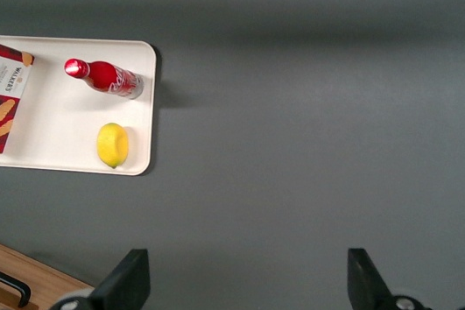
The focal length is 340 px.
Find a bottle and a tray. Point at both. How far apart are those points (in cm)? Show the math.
Bottle: at (102, 76), depth ≈ 54.3 cm
Tray: at (60, 116), depth ≈ 68.3 cm
Gap in the image plane ≈ 16.5 cm
Depth gap = 68.3 - 54.3 = 14.0 cm
Distance = √(gap in the image plane² + depth gap²) = √(16.5² + 14.0²) = 21.6 cm
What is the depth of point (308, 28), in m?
0.659
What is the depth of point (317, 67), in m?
0.657
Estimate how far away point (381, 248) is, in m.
0.646
